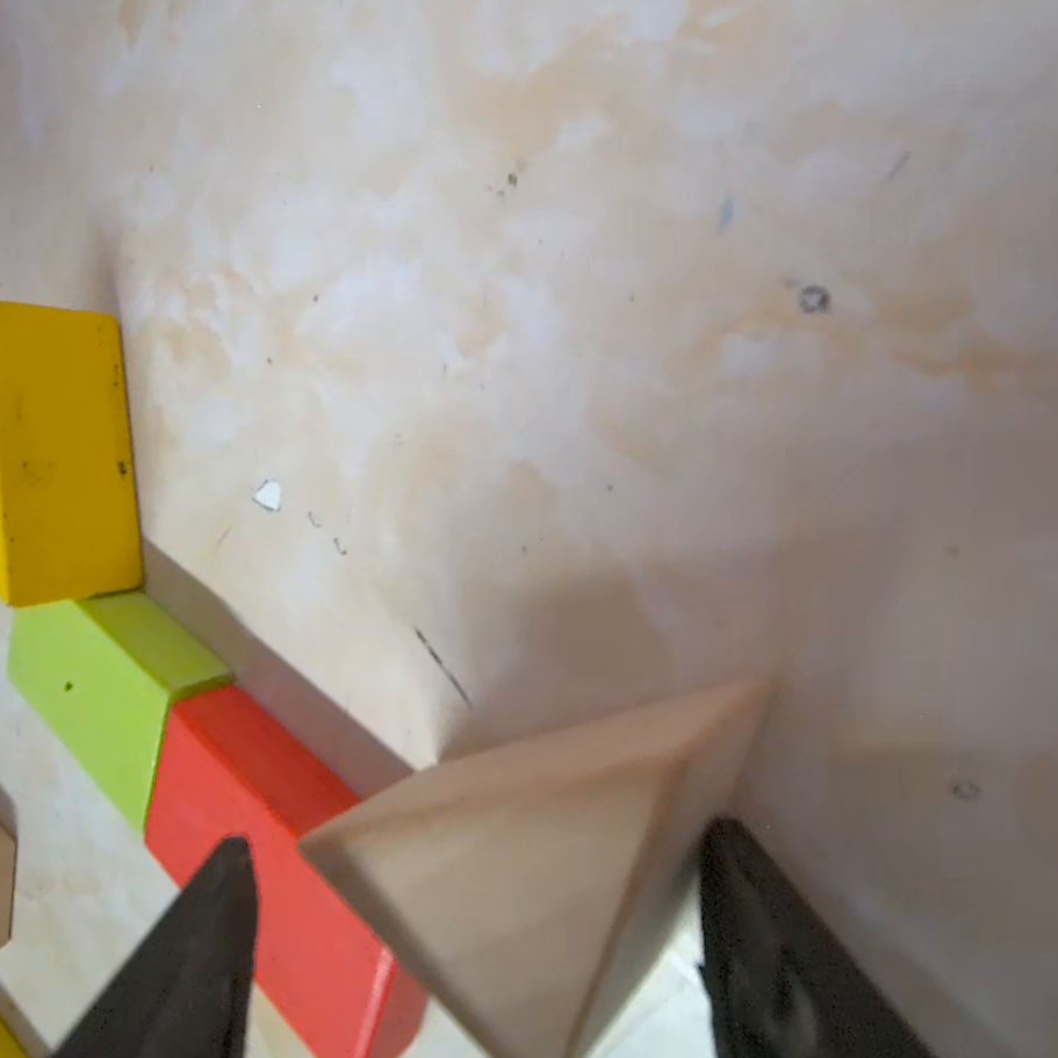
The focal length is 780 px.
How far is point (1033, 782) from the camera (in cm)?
7.8
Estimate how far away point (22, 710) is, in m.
0.21
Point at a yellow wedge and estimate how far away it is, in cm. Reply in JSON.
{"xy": [48, 452], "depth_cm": 16.0}
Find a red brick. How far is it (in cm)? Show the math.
Pixel: (258, 787)
Opposite edges: (168, 715), (418, 1030)
Size in pixels = sqrt((418 - 168)^2 + (1030 - 715)^2) = 402 px
Physical size: about 6.4 cm
Distance = focal length * physical size / size in pixels = 780 * 6.4 / 402 = 12.4 cm
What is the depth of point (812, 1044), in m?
0.07
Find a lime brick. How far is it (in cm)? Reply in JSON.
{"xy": [101, 691], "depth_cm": 15.5}
